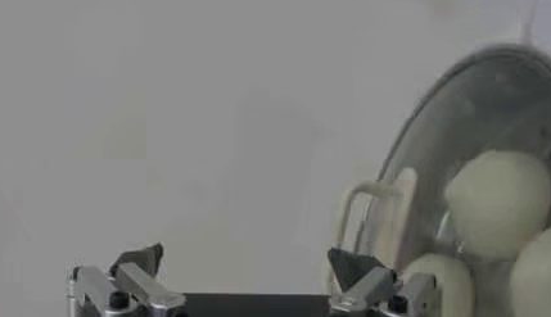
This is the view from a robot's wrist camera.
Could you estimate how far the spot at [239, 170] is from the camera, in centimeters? About 61.4 cm.
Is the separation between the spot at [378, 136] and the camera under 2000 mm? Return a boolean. True
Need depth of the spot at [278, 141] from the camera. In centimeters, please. About 61.9 cm.
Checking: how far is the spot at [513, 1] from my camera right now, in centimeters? About 63.8 cm.
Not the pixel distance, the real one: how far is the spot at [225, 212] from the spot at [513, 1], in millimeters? About 513 mm.
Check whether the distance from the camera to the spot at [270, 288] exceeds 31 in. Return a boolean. False
